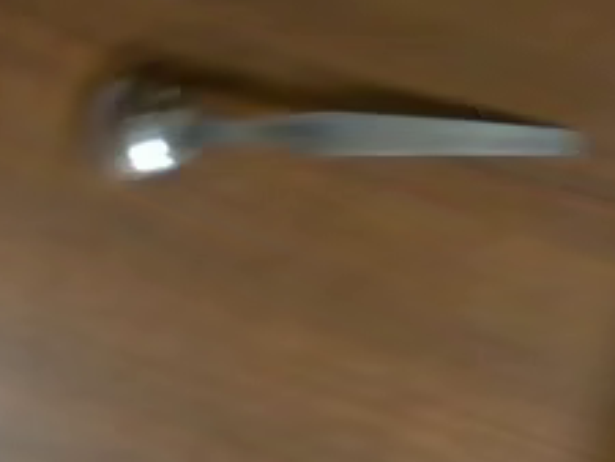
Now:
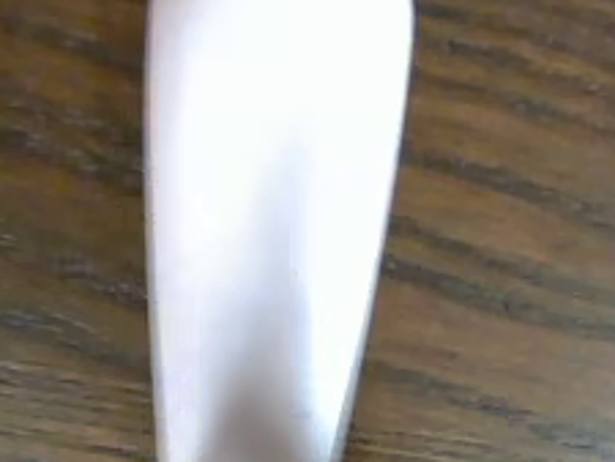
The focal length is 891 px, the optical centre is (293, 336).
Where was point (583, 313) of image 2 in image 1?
out of view
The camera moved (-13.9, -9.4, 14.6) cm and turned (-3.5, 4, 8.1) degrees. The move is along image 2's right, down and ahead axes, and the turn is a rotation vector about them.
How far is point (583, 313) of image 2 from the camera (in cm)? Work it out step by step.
In image 1: out of view, so can't triangulate
Estimated depth ≈ 8.8 cm
